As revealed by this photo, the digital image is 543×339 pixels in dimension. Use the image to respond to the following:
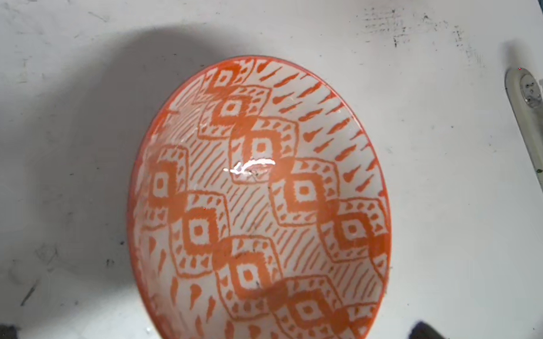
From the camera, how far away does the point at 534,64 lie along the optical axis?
0.41 meters

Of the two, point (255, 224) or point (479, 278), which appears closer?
point (255, 224)

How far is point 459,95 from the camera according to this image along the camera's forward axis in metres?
0.33

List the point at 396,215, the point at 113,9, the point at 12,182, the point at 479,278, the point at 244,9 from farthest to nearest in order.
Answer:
the point at 479,278 > the point at 396,215 > the point at 244,9 > the point at 113,9 > the point at 12,182

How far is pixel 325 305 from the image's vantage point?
0.609 feet

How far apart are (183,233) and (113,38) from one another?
94 mm

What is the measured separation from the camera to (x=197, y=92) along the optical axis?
0.489 feet

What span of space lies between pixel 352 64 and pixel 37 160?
20.1 cm

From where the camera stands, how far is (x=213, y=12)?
214 mm

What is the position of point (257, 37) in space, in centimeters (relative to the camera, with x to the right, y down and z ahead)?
(-0.9, -7.4, 22.9)

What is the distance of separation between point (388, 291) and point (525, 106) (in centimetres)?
21.4

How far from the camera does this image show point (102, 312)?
0.17 m

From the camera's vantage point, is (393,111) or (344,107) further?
(393,111)

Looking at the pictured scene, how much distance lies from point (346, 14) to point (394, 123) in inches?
3.02

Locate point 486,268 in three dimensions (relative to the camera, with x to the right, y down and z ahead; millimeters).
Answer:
(149, 62, 321)

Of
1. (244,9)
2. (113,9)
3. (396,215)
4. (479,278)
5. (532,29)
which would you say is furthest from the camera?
(532,29)

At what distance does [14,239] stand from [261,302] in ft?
0.36

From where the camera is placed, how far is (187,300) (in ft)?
0.55

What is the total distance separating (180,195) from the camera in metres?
0.18

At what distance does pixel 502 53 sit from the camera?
37.9 cm

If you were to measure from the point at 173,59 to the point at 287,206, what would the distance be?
0.304ft

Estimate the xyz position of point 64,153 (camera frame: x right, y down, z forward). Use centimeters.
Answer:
(-9.1, -0.7, 16.3)

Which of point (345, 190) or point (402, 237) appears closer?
point (345, 190)
